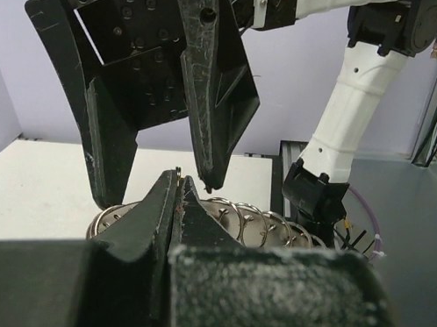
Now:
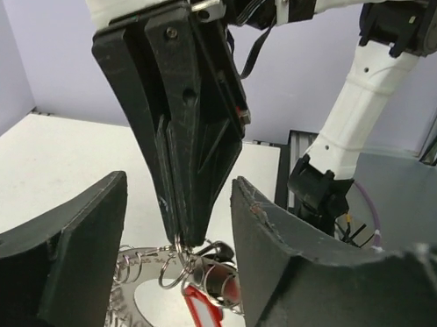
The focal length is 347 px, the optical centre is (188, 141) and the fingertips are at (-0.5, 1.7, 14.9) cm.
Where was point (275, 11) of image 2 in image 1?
[253, 13]
